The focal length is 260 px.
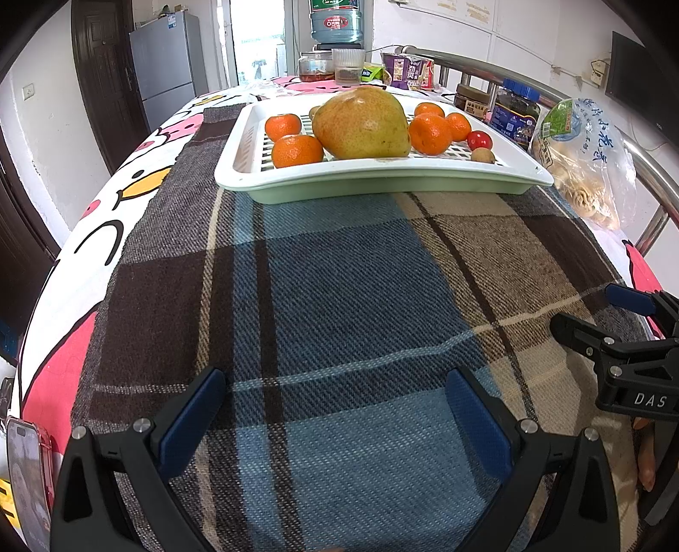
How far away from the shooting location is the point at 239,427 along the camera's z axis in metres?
0.092

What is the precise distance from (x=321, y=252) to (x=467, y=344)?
0.097 metres

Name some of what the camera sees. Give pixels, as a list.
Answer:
- white tray (382,180)

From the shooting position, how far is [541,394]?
0.097m

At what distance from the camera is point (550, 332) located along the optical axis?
121mm

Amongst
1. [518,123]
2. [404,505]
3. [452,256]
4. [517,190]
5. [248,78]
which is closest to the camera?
[404,505]

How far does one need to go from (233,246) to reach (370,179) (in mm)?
105

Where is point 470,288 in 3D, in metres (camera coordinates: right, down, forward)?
(0.077, 0.007, 0.141)

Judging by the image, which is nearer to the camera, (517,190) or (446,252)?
(446,252)

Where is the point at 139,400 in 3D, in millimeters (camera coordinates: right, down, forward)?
(-100, 61, 93)

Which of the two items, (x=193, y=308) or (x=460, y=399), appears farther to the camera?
(x=193, y=308)

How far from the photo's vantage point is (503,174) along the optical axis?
0.173 metres

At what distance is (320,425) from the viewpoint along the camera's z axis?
3.73 inches

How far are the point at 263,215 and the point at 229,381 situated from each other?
0.385 ft

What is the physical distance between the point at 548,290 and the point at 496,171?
0.099 m

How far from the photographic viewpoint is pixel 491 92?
20.27 inches

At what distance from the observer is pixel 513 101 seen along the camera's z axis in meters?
0.261

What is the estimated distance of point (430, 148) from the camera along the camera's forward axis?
22.1 cm
